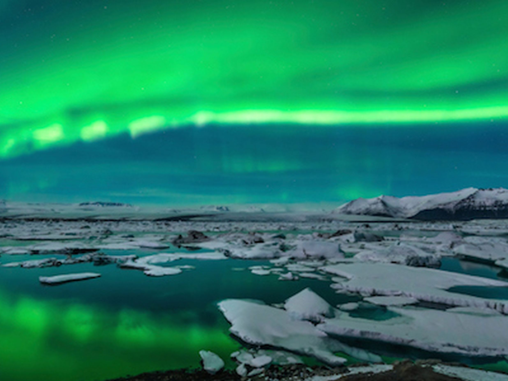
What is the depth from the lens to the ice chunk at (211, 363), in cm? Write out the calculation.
Opposite edges: (201, 361), (224, 362)
Real size across the view ≈ 28.3 cm
Size in pixels = √((224 - 201)² + (362 - 361)²) = 23 px
Focal length ≈ 340 px
Distance from the camera = focal length × real size / size in pixels = 340 × 28.3 / 23 = 418.3 cm
